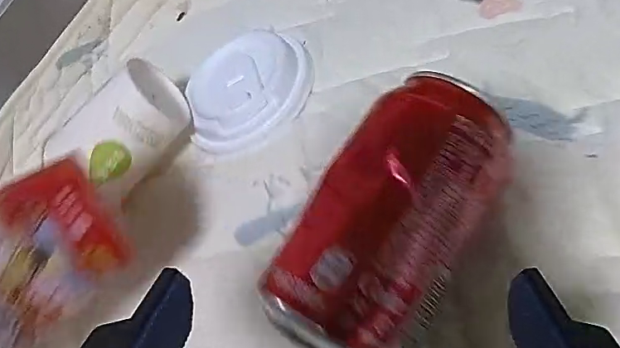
Let's figure out how wide the white round plastic lid @ (249, 88) is. Don't use digits.

Nine centimetres.

Which one is less deep in the scene, the white round plastic lid @ (249, 88) or the dented red soda can @ (386, 225)?

The dented red soda can.

